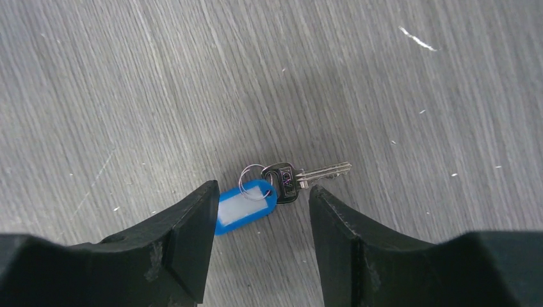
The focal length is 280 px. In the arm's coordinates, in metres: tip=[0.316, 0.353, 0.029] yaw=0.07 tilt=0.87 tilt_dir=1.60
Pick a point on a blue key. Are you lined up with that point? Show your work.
Blue key: pixel (242, 210)
Spot straight below the gripper: (261, 188)
Error right in the image ~ -0.011 m
Error up in the image ~ -0.013 m
Image right, in the arm's axes = (cos(yaw), sin(yaw)) = (cos(0.07), sin(0.07)) = (0.998, 0.070)
Image up, in the arm's axes = (-sin(yaw), cos(yaw)) = (-0.070, 0.998)
Move = error right * image right + error up * image up = -0.011 * (0.998, 0.070) + (-0.013) * (-0.070, 0.998) = (-0.010, -0.014) m
Goal = tip + move = (0.316, 0.353) + (-0.010, -0.014) = (0.306, 0.339) m
Distance to move = sqrt((-0.010)**2 + (-0.014)**2) = 0.017 m
Lined up (within 0.02 m)? 0.017 < 0.02, so yes
